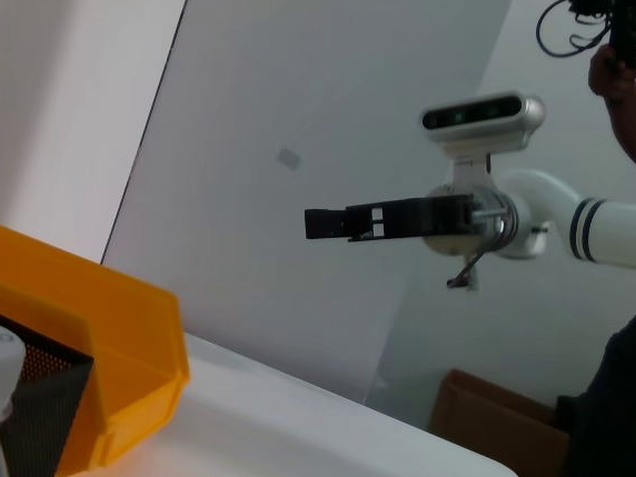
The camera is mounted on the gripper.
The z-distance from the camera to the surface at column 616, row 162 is 2.58 m.
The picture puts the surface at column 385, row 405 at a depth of 2.87 m.
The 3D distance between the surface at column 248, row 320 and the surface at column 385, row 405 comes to 2.09 m.
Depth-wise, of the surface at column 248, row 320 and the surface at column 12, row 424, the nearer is the surface at column 12, row 424.
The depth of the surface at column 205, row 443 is 0.59 m.
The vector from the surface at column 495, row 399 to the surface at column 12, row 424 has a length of 2.67 m.
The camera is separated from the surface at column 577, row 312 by 2.75 m.
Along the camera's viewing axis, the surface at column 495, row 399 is 2.79 m out.
